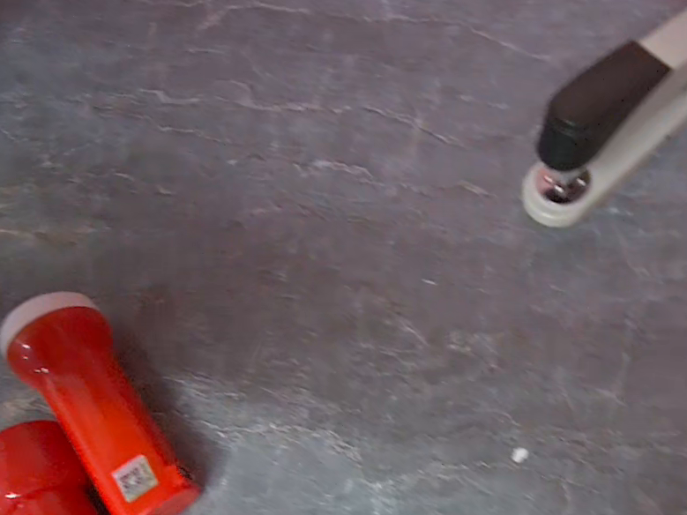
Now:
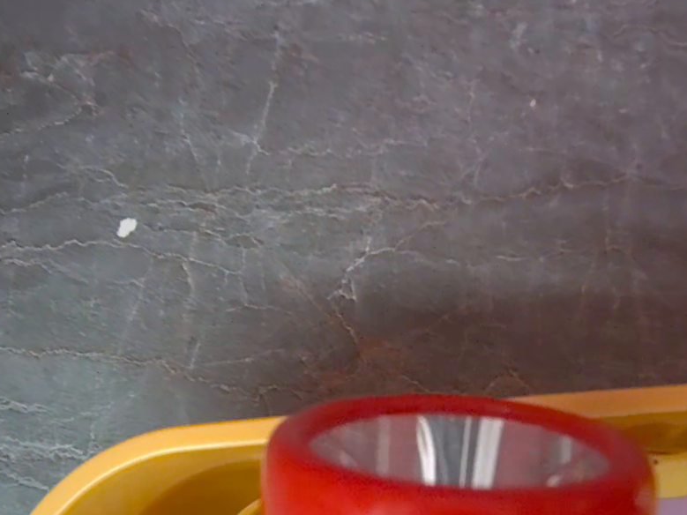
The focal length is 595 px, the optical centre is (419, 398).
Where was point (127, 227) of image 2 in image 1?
[520, 455]
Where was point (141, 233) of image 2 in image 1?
[531, 459]
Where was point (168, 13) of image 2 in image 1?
[550, 306]
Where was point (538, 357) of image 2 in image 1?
out of view
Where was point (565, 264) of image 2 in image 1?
out of view
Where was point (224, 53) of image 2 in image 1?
[590, 334]
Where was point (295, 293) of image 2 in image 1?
[651, 511]
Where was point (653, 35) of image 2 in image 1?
out of view
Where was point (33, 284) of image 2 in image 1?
[452, 493]
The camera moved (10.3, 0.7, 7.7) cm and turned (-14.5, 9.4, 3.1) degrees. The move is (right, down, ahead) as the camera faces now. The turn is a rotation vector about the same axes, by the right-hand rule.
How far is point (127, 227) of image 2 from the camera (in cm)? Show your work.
Match in image 1: (520, 455)
Lens distortion: small, but non-square pixels can throw off triangulation
Estimated depth: about 20.8 cm
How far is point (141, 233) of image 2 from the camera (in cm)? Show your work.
Match in image 1: (531, 459)
Lens distortion: small, but non-square pixels can throw off triangulation
Estimated depth: about 20.8 cm
